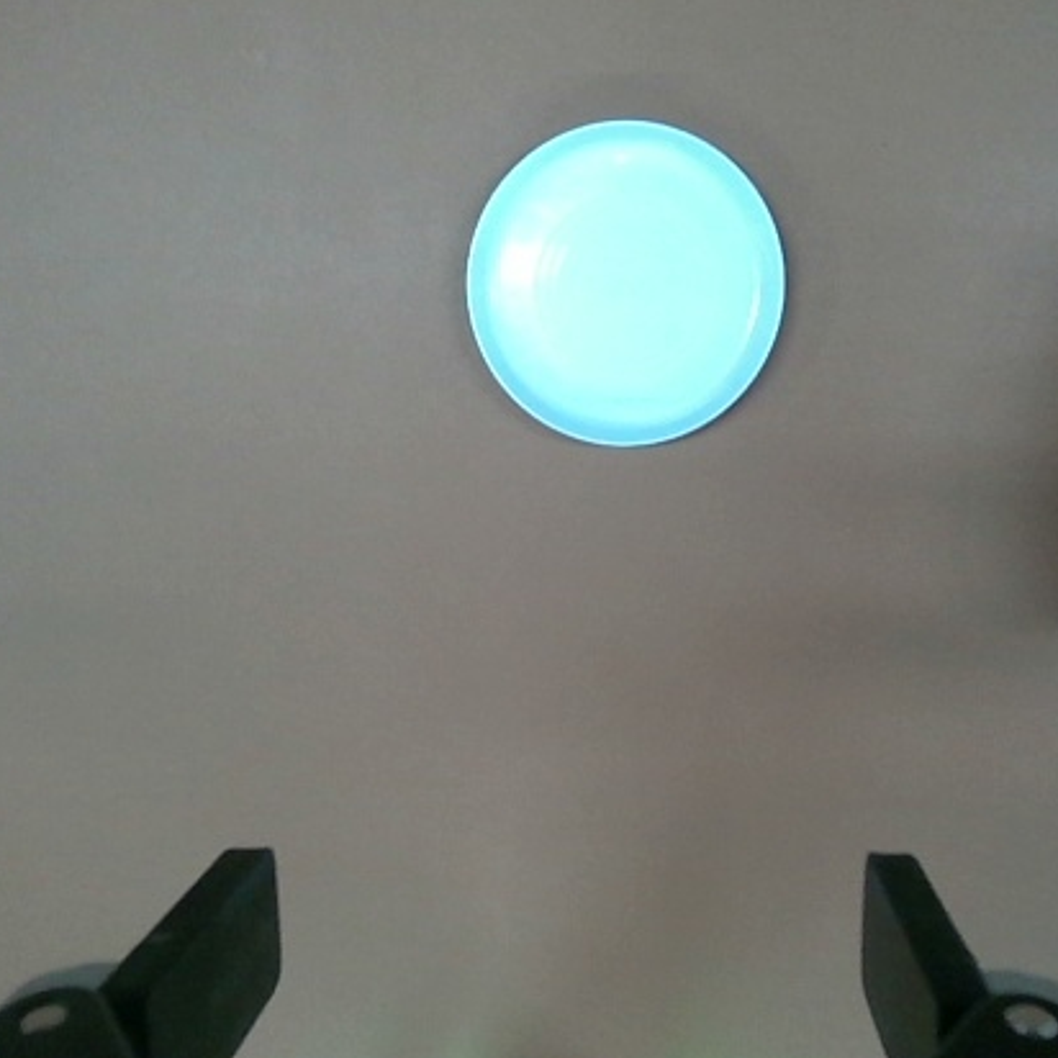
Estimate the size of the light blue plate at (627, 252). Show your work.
Real span ≈ 18.3 cm
Opposite edges: (626, 121), (626, 445)
Apparent span = 445 - 121 = 324 px
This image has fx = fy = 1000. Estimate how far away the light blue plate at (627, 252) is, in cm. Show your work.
Depth = focal length · real span / apparent span = 1000 · 18.3 / 324 = 56.5 cm
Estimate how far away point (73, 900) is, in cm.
68.5
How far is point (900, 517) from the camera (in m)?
0.612
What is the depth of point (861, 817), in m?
0.651
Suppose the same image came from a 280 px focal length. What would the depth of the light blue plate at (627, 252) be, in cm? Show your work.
Depth = focal length · real span / apparent span = 280 · 18.3 / 324 = 15.8 cm
